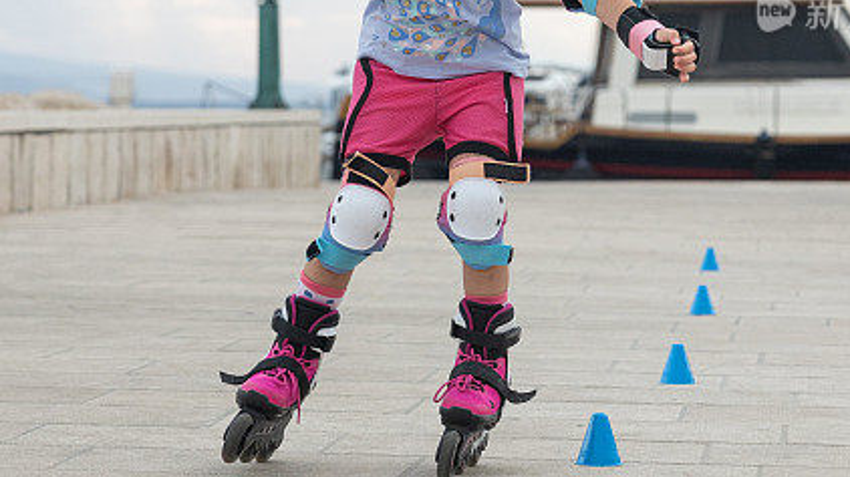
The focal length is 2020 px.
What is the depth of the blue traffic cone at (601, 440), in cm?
502.3
